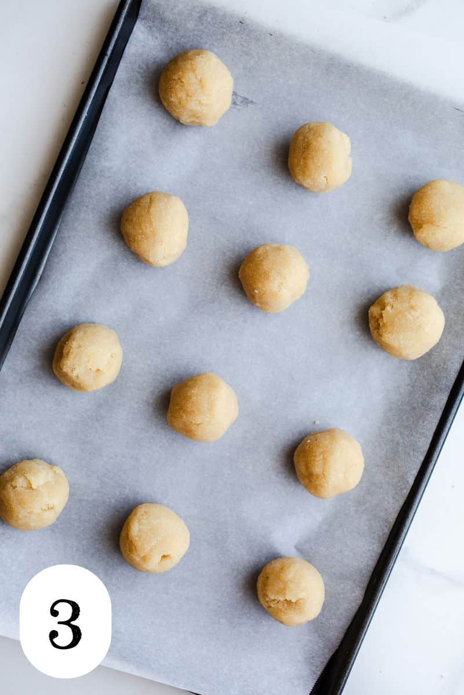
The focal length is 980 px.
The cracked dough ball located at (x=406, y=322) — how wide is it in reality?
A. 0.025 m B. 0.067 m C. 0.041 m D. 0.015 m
C
